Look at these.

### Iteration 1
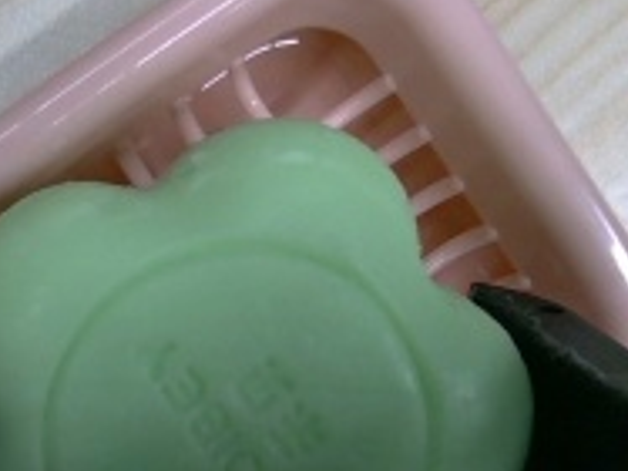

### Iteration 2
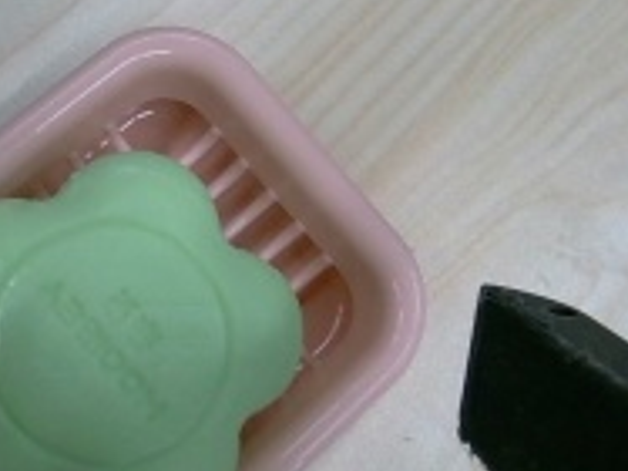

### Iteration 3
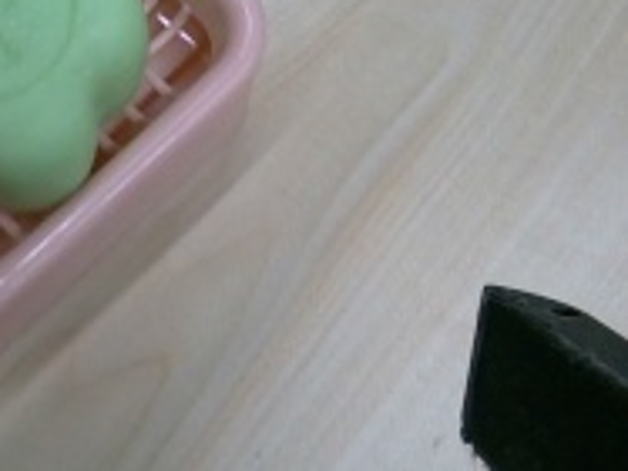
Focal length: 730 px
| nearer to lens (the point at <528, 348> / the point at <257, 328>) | The point at <528, 348> |
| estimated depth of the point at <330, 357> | 18.7 cm |
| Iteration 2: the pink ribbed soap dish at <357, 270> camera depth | 15.2 cm |
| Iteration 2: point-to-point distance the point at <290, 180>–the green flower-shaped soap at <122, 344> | 5.5 cm |
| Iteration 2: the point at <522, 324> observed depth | 9.3 cm |
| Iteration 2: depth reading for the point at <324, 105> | 18.2 cm |
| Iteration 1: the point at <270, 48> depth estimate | 11.5 cm |
